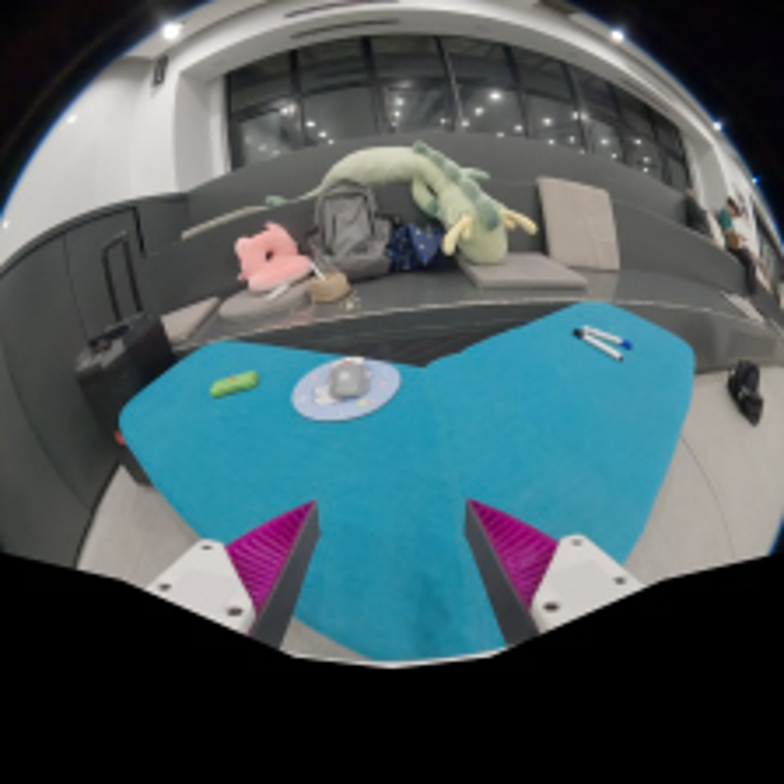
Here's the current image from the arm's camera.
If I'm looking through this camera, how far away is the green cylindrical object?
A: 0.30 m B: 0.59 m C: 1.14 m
B
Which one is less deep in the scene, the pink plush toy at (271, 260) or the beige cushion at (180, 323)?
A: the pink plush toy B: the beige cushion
B
